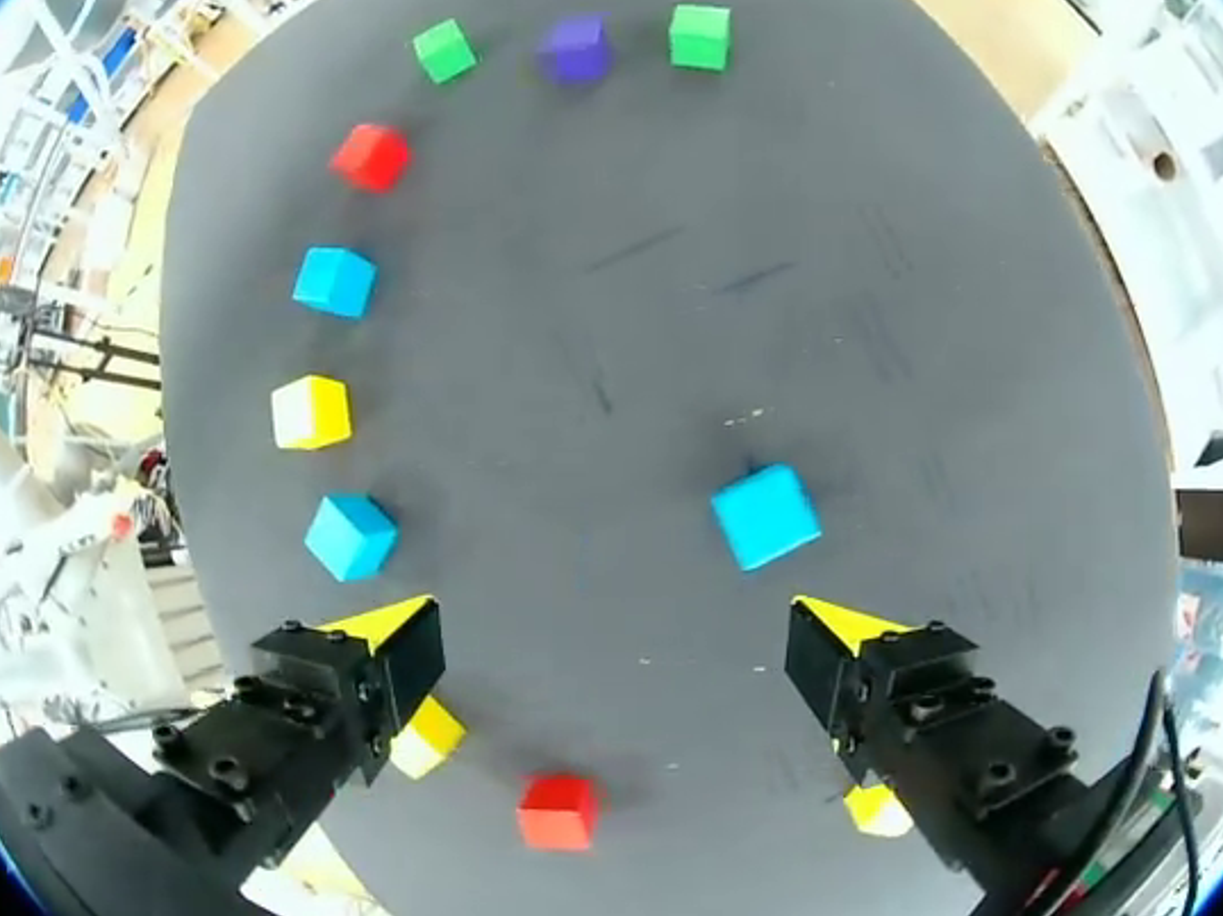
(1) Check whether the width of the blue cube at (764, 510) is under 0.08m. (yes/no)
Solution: Yes.
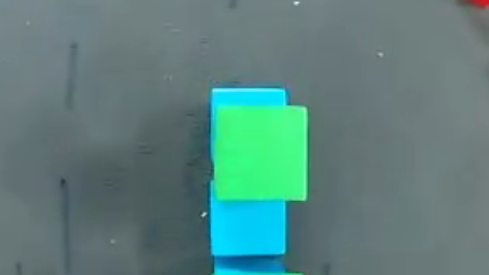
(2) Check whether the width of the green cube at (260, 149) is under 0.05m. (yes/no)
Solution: Yes.
